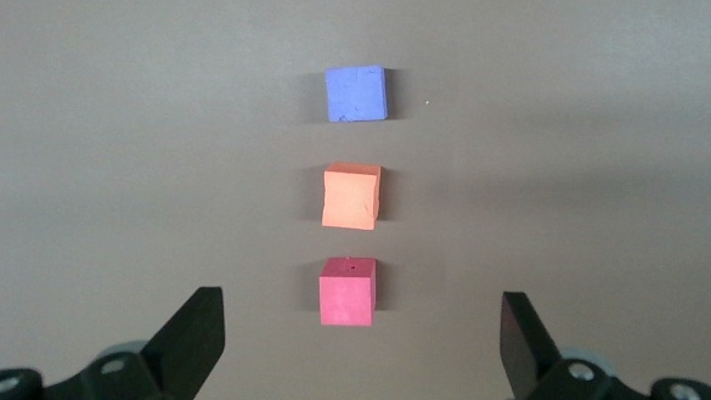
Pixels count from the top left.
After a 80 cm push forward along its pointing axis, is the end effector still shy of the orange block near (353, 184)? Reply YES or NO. NO
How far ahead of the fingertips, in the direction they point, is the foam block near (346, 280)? 36.6 cm
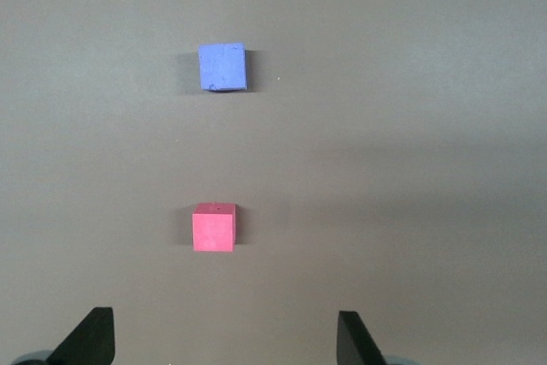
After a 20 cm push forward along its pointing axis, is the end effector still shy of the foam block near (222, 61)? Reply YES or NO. YES
